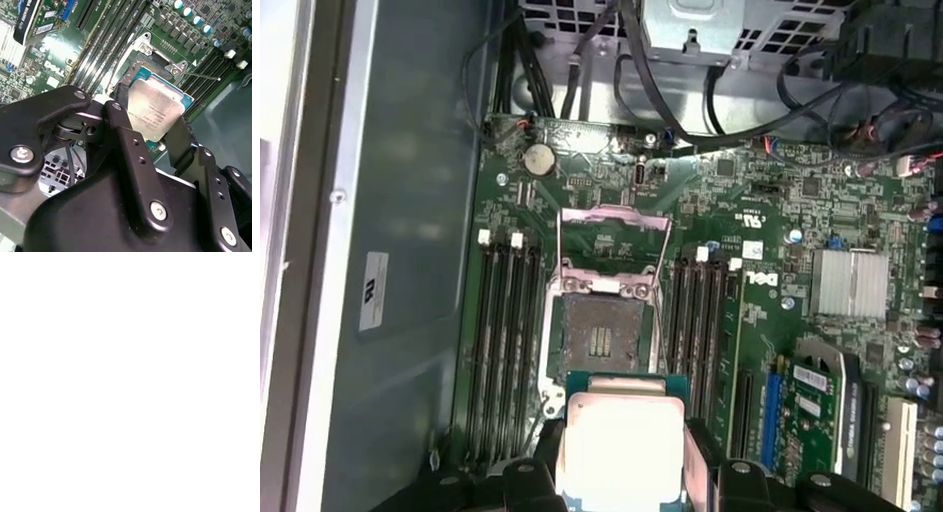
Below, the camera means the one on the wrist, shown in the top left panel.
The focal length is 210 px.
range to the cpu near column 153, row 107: 6 inches
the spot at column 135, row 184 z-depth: 3 inches
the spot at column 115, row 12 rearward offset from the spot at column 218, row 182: 5 inches
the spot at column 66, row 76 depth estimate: 11 inches
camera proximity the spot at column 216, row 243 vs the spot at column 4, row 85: the spot at column 216, row 243
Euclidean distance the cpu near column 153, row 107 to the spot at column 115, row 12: 5 inches
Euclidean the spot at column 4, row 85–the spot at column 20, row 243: 11 inches
